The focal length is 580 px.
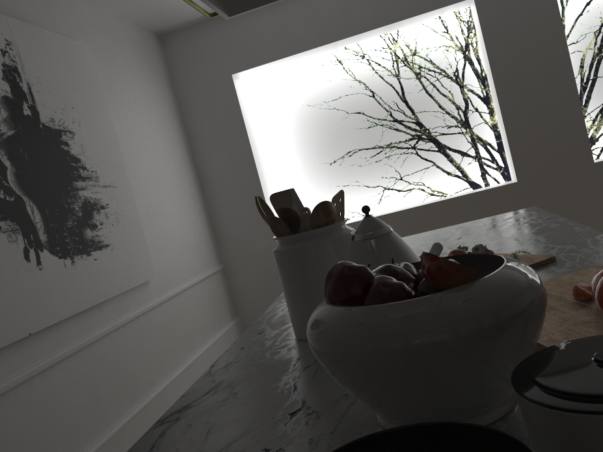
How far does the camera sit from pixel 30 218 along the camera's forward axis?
232cm

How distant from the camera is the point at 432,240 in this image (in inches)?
79.0

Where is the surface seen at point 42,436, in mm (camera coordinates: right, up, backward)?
(-968, -788, -2148)

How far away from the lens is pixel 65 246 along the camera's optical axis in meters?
2.49

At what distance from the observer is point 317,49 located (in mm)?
4130

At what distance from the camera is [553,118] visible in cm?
383

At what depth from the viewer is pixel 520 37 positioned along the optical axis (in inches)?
150

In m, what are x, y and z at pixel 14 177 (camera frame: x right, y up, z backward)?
(-1.14, 0.19, -2.29)

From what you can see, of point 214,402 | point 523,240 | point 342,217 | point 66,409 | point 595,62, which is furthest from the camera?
point 595,62

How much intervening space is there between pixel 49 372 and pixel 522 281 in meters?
2.14

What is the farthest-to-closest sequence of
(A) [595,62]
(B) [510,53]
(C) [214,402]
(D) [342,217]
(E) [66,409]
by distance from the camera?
(A) [595,62] → (B) [510,53] → (E) [66,409] → (D) [342,217] → (C) [214,402]

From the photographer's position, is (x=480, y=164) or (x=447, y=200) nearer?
(x=447, y=200)

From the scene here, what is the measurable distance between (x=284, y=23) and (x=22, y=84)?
6.91 ft

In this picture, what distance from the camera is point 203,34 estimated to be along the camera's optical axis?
4.21 m

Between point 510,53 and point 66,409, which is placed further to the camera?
point 510,53

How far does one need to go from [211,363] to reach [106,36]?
2110 millimetres

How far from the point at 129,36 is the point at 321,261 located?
10.4ft

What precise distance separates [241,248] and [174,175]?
0.79 m

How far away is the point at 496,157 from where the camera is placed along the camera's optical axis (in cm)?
431

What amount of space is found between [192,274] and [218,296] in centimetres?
40

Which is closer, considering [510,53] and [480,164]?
[510,53]

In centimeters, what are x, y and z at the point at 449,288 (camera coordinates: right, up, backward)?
(15, -6, -59)

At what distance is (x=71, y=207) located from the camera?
2.61 meters
